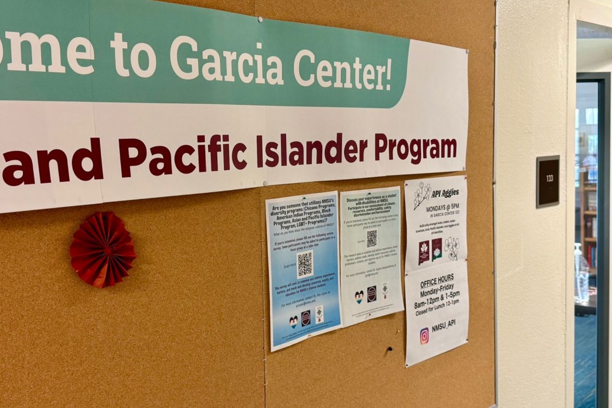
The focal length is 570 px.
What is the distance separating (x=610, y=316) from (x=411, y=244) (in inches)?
73.9

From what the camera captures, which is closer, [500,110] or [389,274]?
[389,274]

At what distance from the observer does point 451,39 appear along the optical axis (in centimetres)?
148

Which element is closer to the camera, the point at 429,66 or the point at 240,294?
the point at 240,294

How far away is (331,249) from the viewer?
1231 mm

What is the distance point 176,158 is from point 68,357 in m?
0.36

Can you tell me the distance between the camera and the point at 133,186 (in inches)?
35.3

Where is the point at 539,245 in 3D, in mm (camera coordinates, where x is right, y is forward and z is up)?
(759, 1901, -133)

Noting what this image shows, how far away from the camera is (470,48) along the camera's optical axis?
5.06 feet

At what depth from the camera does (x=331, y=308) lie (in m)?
1.24

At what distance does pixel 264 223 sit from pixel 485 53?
34.7 inches

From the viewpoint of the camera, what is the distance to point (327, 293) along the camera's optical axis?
48.6 inches

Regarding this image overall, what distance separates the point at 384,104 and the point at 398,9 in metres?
0.24

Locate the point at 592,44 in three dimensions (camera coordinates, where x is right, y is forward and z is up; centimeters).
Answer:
(135, 275, 76)

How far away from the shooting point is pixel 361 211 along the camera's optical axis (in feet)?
4.22

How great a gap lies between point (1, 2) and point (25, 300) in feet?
1.40

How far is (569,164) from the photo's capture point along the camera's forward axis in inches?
79.8

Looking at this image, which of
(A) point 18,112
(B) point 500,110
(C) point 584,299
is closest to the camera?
(A) point 18,112

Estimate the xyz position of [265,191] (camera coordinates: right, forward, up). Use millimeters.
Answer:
(-80, 1108, 25)

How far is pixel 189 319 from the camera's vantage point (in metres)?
1.02

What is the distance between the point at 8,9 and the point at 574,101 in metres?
1.84

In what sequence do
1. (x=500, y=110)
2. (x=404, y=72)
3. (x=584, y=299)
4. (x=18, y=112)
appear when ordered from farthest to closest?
1. (x=584, y=299)
2. (x=500, y=110)
3. (x=404, y=72)
4. (x=18, y=112)

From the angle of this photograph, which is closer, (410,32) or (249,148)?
(249,148)
